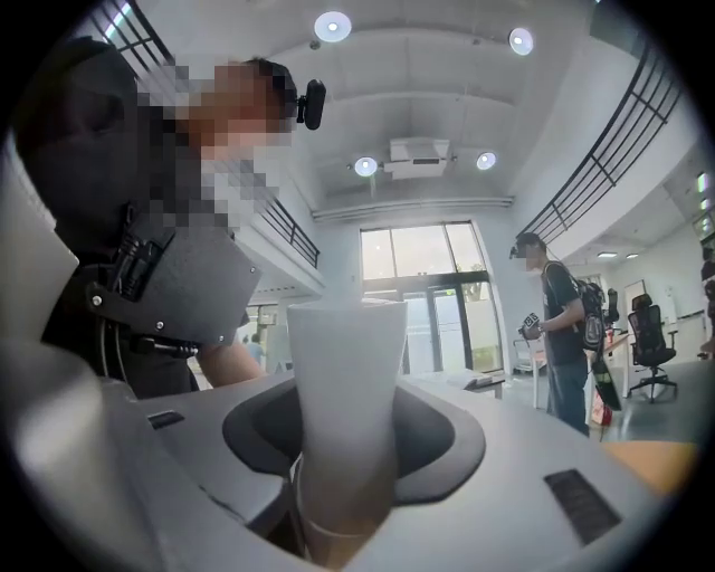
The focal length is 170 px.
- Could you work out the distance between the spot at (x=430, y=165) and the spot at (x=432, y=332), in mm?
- 5568 millimetres.
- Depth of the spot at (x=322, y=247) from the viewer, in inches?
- 257.4 inches.
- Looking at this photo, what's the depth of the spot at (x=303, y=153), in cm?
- 484.4 centimetres.
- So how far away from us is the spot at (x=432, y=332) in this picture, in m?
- 5.256 metres.
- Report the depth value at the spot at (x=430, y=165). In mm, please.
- 4630 millimetres.
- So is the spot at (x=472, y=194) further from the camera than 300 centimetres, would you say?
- Yes.
